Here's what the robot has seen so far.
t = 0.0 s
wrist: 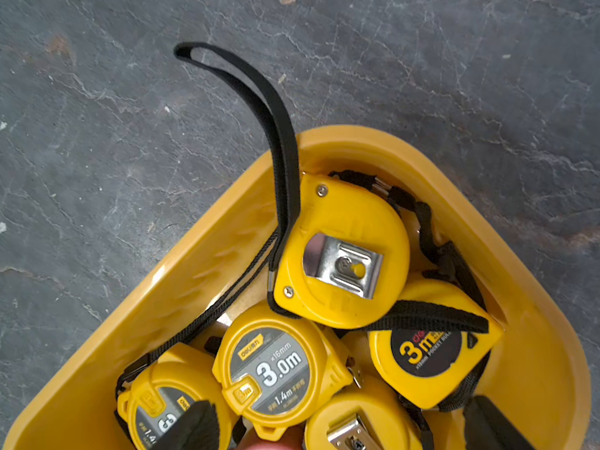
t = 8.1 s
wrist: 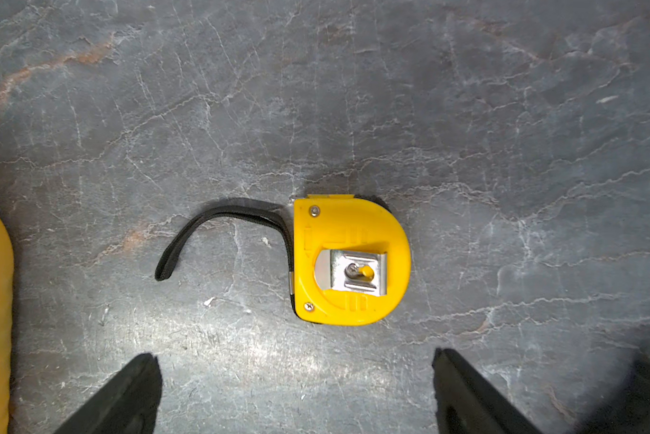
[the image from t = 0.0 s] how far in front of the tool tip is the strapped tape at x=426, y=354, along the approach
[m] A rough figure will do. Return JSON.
{"result_m": 0.07}

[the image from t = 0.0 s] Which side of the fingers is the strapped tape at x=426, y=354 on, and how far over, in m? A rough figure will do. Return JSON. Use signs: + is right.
{"right_m": 0.04}

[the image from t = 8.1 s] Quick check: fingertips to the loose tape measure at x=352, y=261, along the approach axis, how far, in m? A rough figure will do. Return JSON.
{"result_m": 0.06}

